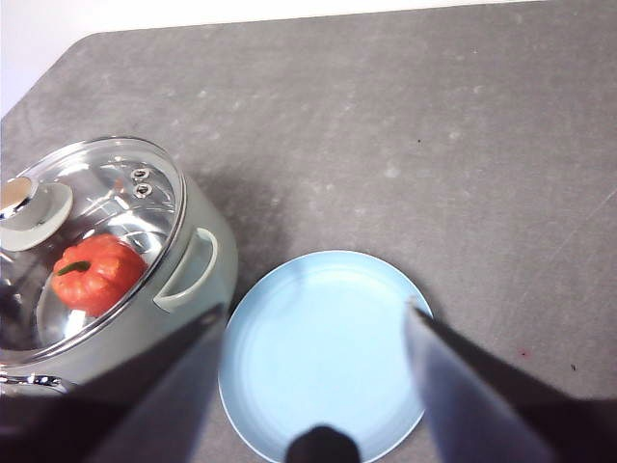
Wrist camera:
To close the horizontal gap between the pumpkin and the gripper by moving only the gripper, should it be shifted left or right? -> Left.
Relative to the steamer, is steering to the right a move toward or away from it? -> Away from.
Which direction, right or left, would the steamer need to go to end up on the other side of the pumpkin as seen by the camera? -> Left.
